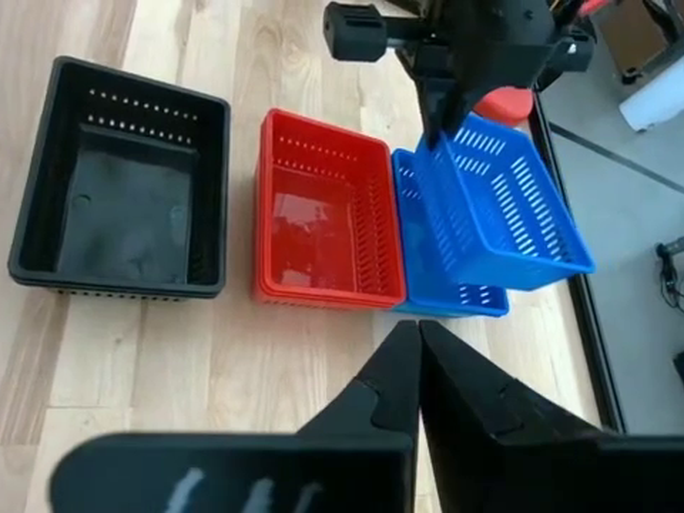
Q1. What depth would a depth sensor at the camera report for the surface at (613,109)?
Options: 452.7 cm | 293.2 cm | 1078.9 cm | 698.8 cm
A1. 293.2 cm

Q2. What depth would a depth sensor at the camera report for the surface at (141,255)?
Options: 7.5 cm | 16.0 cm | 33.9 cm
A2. 33.9 cm

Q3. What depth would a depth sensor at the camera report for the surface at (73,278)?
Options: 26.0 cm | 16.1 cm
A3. 26.0 cm

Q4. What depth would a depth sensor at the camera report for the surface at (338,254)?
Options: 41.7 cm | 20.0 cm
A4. 41.7 cm

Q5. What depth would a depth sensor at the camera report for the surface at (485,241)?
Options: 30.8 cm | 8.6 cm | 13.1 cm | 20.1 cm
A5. 30.8 cm

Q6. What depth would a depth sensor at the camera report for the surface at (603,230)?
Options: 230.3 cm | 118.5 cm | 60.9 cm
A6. 230.3 cm

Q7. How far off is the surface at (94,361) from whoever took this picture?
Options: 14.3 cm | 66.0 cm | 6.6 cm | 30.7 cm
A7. 30.7 cm

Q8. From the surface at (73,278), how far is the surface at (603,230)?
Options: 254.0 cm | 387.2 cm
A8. 254.0 cm

